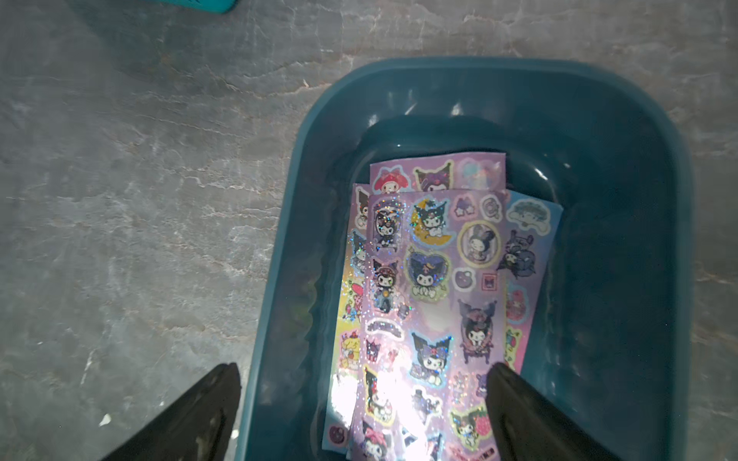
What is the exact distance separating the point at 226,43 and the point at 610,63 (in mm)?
297

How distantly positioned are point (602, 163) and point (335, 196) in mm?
148

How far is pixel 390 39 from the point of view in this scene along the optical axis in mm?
202

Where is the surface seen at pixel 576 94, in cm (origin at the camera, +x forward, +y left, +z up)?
(11.7, -9.8, 5.7)

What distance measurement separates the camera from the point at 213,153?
0.220 m

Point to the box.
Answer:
[675,167]

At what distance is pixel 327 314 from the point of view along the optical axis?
0.594 feet

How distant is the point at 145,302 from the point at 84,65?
24.4 centimetres

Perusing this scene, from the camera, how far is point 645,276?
108 millimetres

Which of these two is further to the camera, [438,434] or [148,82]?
[148,82]

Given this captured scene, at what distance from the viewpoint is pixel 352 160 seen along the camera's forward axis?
0.593 ft

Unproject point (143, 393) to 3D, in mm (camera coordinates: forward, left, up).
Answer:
(206, 174, -123)

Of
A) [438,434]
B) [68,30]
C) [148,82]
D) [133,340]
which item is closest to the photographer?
[438,434]

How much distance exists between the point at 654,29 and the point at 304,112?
0.789ft

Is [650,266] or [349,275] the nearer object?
[650,266]

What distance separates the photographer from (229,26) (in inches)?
9.18

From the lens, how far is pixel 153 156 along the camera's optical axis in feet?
0.758

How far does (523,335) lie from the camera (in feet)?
0.523
